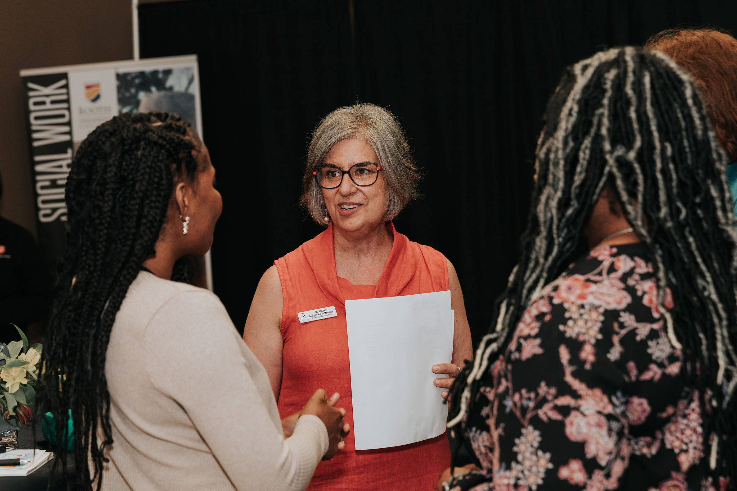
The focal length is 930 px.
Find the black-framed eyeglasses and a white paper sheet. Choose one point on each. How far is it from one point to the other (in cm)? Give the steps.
Black-framed eyeglasses: at (355, 173), depth: about 185.5 cm
White paper sheet: at (397, 367), depth: about 172.0 cm
Offset in the image plane: about 37.7 cm
Depth offset = 185.5 - 172.0 = 13.5 cm
Straight-line distance = sqrt(offset in the image plane^2 + depth offset^2) = sqrt(37.7^2 + 13.5^2) = 40.0 cm
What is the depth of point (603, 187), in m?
1.278
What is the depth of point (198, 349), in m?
1.321
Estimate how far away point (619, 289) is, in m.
1.237
